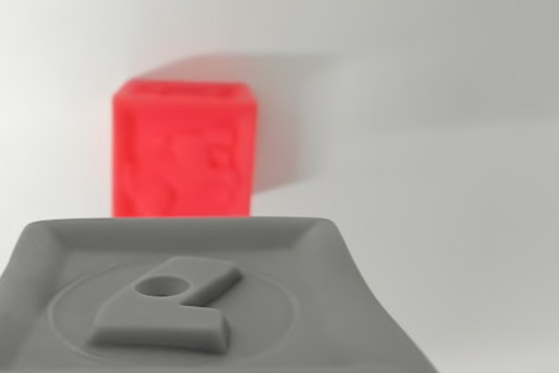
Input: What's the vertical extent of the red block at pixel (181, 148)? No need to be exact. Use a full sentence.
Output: In this pose, the height of the red block at pixel (181, 148) is 5 centimetres.
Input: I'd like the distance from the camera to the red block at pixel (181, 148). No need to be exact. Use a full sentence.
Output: The depth of the red block at pixel (181, 148) is 24 centimetres.
